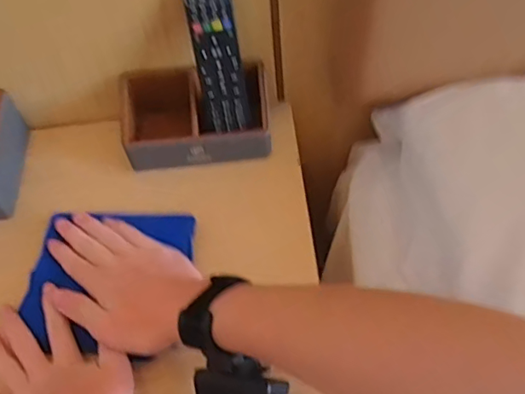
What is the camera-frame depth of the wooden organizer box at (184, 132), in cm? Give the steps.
Edge pixels: (121, 122), (268, 108)
Real span across the view: about 16.0 cm
Span in the image = sqrt((268 - 121)^2 + (122 - 108)^2) = 148 px
Focal length: about 540 px
Depth = focal length * real span / span in the image = 540 * 16.0 / 148 = 58.4 cm
